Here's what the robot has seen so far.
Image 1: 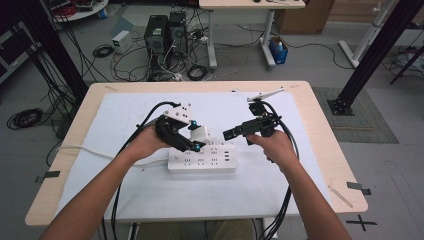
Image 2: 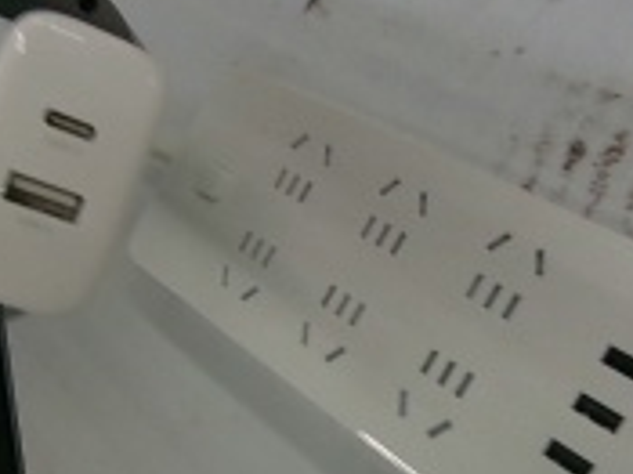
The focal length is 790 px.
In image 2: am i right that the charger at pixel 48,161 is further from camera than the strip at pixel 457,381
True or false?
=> false
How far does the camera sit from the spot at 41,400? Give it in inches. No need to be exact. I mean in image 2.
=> 14
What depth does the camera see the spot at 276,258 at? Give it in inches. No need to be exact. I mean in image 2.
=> 11
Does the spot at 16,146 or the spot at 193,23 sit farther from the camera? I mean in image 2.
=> spot at 193,23
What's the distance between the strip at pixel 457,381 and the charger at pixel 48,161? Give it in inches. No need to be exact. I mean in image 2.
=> 5
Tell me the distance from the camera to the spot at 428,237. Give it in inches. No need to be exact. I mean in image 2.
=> 9
